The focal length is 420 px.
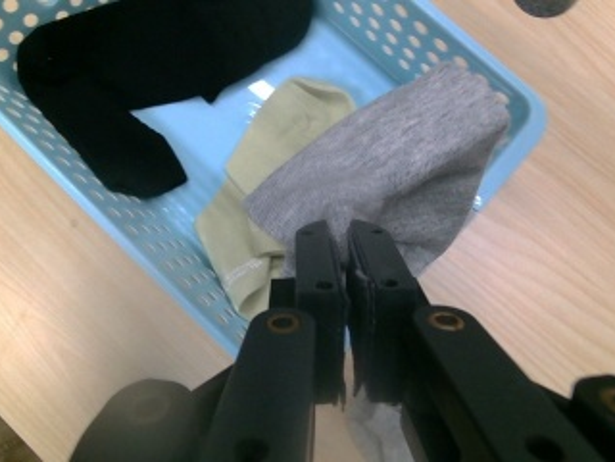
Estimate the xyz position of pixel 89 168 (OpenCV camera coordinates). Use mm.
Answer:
(-143, -41, 270)

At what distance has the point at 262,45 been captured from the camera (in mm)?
298

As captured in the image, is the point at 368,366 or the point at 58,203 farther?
the point at 58,203

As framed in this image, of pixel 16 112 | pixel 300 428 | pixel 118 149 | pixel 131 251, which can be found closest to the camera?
pixel 300 428

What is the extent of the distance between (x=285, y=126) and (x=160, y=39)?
11.4 centimetres

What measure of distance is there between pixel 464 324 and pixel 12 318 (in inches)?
14.32

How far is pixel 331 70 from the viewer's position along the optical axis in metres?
0.306

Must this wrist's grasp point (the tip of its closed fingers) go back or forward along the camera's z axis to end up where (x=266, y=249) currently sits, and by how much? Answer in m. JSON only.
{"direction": "forward", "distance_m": 0.172}

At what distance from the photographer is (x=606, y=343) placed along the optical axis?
11.51 inches

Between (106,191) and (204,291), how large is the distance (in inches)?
3.53

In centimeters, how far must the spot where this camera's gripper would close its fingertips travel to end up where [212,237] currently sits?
19.7

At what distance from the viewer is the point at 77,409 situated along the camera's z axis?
1.043 feet

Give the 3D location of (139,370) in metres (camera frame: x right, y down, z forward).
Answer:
(-0.128, 0.106, 0.314)

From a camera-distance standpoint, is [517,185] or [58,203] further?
[58,203]

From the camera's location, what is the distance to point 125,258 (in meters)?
0.315

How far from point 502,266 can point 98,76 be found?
32.6 centimetres

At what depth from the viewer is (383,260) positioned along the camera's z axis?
0.088 meters

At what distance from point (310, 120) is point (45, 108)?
0.606 feet

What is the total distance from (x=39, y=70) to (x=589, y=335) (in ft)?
1.387

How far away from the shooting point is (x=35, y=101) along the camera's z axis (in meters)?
0.285

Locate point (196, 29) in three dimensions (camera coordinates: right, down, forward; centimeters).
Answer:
(-8.0, -14.6, 30.1)

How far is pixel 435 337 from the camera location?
6.6 centimetres

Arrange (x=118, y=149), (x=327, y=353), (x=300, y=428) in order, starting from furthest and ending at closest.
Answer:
1. (x=118, y=149)
2. (x=327, y=353)
3. (x=300, y=428)

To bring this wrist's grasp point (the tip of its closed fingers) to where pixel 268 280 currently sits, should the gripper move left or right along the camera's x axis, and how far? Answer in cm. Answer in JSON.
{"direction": "left", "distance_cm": 3.4}

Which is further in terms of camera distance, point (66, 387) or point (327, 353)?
point (66, 387)

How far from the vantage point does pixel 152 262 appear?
0.755ft

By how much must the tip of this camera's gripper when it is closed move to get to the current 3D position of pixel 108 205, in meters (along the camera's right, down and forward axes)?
(-0.127, -0.022, 0.137)
